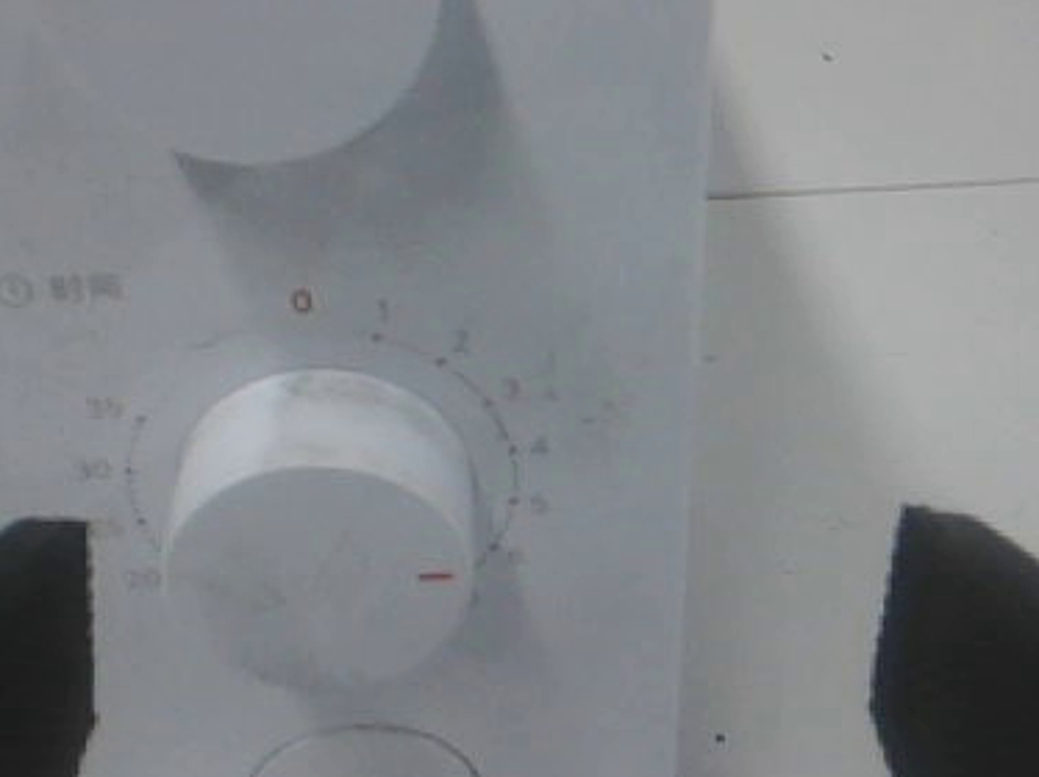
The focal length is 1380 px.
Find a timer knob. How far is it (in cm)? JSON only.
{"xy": [323, 503], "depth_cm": 15.7}
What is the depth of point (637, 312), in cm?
16.5
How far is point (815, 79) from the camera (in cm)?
52.2
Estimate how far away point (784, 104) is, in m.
0.51
